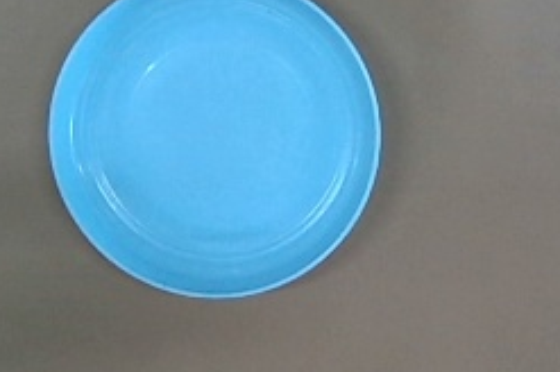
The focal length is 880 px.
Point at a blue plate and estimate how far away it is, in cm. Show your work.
Pixel: (216, 134)
Endpoints: (48, 134), (382, 134)
Size in the image = 382 − 48 = 334 px
Real size ≈ 19.9 cm
Distance = focal length × real size / size in the image = 880 × 19.9 / 334 = 52.4 cm
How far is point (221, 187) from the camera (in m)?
0.547
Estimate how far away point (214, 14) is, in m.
0.535
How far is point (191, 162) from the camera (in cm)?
54.5
